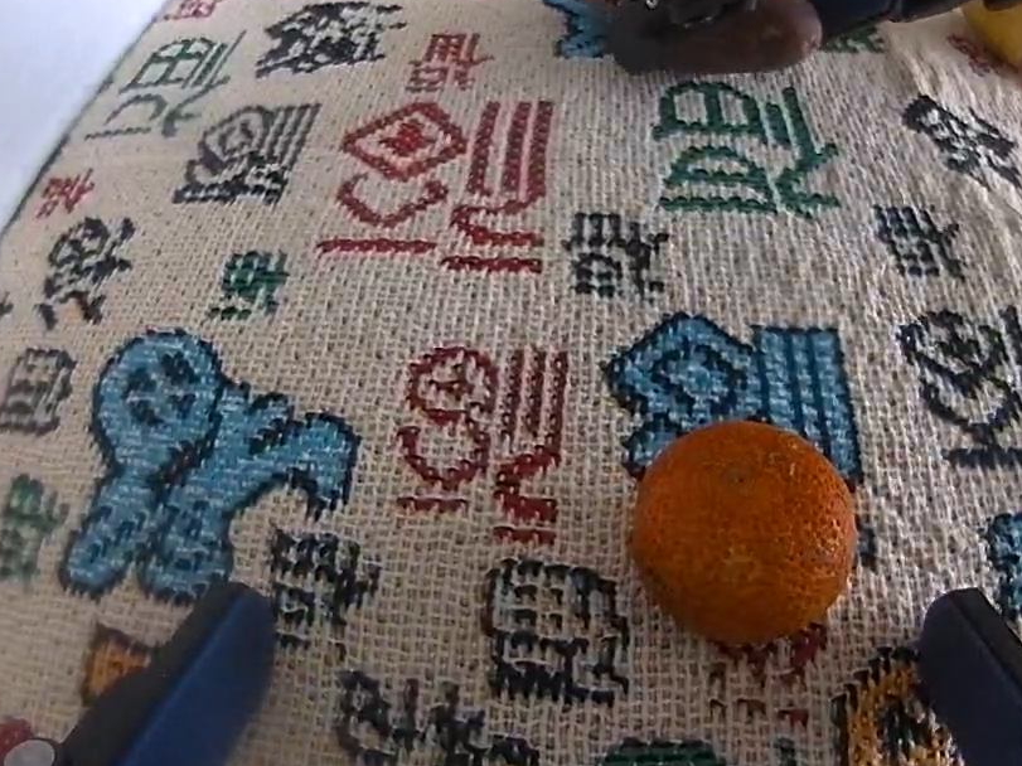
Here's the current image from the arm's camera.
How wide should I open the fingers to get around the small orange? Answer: 3.2 centimeters
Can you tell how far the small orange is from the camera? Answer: 9.7 centimeters
